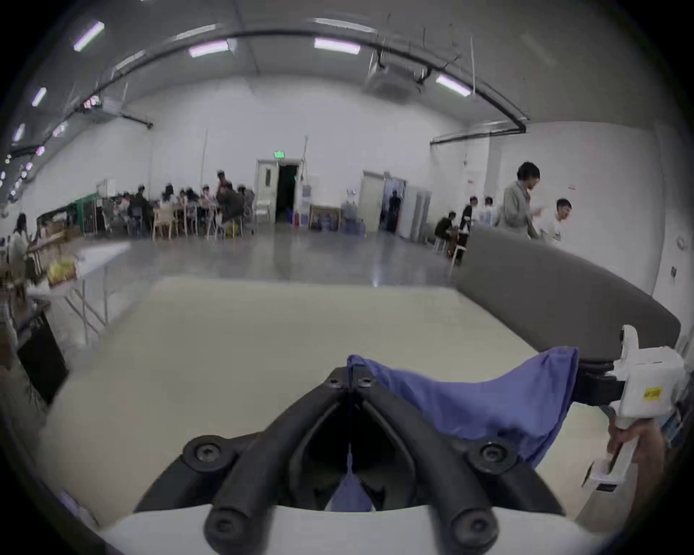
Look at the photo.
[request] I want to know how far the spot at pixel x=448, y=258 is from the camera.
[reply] It's 5136 mm away.
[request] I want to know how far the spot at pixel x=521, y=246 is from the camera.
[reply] It's 851 mm away.
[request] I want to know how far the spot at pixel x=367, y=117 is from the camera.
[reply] It's 5579 mm away.
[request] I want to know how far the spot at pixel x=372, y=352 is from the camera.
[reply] It's 692 mm away.
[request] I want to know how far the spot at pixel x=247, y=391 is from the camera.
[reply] It's 458 mm away.
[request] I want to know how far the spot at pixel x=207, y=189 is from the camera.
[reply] It's 4495 mm away.
